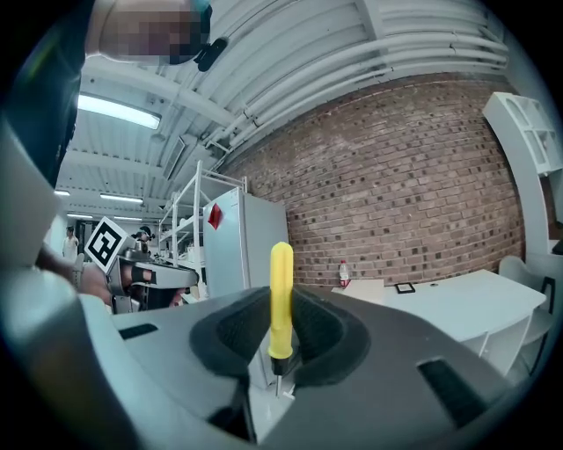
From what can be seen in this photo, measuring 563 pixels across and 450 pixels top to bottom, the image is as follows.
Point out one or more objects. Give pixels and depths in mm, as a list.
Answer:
- screwdriver (280, 295): 101 mm

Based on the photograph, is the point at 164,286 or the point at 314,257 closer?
the point at 164,286

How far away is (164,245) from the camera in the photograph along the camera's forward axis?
300.0 centimetres

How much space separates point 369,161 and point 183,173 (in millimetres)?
2901

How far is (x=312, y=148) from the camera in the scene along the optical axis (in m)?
1.17

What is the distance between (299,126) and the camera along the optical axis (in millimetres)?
1264

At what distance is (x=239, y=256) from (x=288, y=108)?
1.46 metres

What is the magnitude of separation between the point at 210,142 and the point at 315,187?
5.108 ft

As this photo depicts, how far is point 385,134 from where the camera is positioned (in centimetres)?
78.4

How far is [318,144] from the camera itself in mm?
1134

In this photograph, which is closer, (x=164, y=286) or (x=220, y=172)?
(x=164, y=286)

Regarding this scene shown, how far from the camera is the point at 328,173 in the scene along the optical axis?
1.08 meters

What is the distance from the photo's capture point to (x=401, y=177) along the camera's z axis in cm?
73.9

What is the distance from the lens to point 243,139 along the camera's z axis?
149.3cm

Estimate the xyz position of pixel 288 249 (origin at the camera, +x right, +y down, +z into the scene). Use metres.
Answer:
(0.006, 0.023, 0.109)

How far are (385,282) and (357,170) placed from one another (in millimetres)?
892

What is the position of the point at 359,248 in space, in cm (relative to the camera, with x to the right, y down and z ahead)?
(59.3, 20.0, 90.9)

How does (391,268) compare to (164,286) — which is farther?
(391,268)
